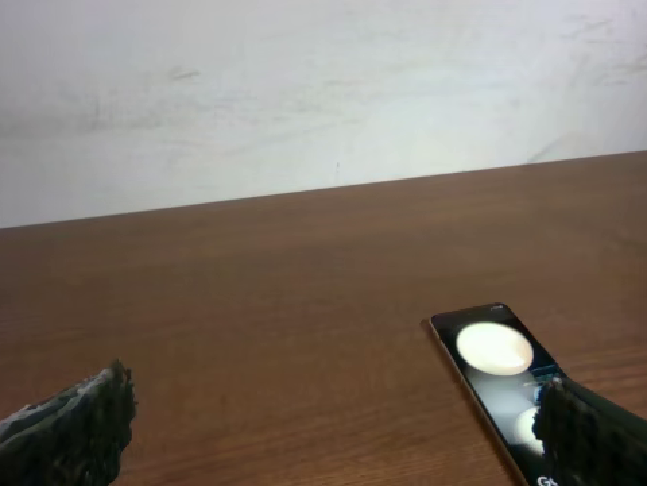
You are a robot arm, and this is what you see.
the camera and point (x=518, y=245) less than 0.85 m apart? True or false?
true
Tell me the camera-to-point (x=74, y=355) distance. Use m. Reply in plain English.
Along the camera's viewing axis, point (x=74, y=355) is 0.365 m out.
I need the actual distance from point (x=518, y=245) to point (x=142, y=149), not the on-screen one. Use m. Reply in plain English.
The estimated distance from point (x=142, y=149) to point (x=518, y=245) is 0.470 m.
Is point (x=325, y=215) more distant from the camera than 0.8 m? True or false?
false
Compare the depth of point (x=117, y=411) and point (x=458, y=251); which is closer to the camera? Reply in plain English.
Comparing how far point (x=117, y=411) and point (x=458, y=251) are from the camera, the nearer is point (x=117, y=411).
